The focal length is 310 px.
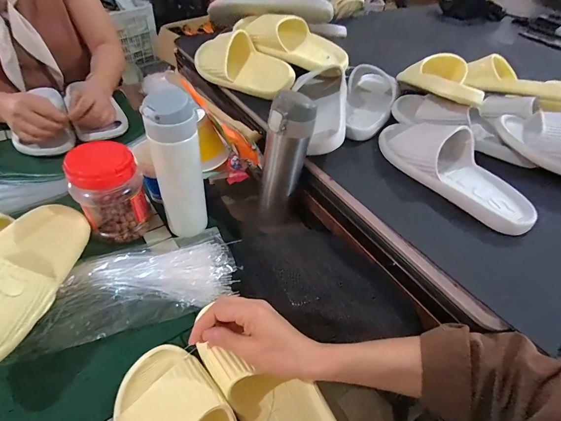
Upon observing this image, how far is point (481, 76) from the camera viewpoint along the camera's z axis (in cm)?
65.1

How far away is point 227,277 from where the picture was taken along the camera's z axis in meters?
0.423

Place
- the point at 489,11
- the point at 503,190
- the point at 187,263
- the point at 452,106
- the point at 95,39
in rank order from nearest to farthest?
the point at 187,263, the point at 503,190, the point at 452,106, the point at 95,39, the point at 489,11

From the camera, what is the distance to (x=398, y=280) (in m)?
0.433

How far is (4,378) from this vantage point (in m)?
0.347

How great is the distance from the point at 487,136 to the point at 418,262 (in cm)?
34.3

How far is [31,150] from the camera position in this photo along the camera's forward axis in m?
0.629

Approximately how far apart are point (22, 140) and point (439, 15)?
1.602 m

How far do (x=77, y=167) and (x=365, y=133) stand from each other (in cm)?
44.8

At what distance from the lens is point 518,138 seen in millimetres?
530

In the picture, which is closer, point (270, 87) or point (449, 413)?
point (449, 413)

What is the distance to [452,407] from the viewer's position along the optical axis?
1.028 feet

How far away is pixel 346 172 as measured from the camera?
0.511 m

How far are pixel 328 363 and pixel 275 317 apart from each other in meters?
0.071

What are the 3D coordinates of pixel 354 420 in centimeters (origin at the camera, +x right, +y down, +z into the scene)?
(8.6, 24.4, 36.6)

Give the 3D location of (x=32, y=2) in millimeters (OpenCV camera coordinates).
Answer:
(-592, -495, 749)

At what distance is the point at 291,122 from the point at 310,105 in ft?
0.129

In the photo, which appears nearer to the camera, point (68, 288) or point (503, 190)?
point (68, 288)

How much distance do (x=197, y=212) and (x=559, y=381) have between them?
440 mm

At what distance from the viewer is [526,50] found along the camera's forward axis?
1.120 m

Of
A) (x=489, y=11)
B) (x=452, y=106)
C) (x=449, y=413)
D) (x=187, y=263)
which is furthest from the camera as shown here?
(x=489, y=11)

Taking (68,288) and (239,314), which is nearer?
(239,314)

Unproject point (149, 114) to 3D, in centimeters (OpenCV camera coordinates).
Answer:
(-15.4, -11.3, 36.9)
